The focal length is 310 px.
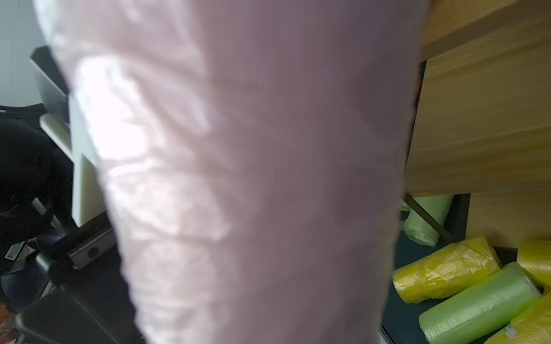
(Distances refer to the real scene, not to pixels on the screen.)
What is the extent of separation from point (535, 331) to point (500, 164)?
6.76 inches

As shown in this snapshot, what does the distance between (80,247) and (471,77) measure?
0.423 m

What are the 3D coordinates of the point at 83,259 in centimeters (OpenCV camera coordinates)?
(-9.2, 4.0, 14.3)

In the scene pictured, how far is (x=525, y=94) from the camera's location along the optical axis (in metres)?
0.322

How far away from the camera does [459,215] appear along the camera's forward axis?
1.560 feet

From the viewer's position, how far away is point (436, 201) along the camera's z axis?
1.531ft

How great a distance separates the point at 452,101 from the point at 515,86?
6.1cm

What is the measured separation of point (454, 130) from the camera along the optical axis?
361mm

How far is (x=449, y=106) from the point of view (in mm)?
384

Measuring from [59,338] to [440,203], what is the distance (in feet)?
1.570

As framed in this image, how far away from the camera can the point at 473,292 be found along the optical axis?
1.257 ft

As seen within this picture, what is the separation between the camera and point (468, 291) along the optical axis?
0.389m

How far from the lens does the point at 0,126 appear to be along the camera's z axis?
0.186 meters

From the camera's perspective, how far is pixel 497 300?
361mm

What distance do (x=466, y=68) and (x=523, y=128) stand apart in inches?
4.51

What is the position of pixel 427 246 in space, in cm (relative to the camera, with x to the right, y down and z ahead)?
(24.3, 11.3, 49.4)

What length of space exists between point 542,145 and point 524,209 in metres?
0.174

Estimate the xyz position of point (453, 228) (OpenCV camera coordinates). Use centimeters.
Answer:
(26.8, 8.2, 47.1)
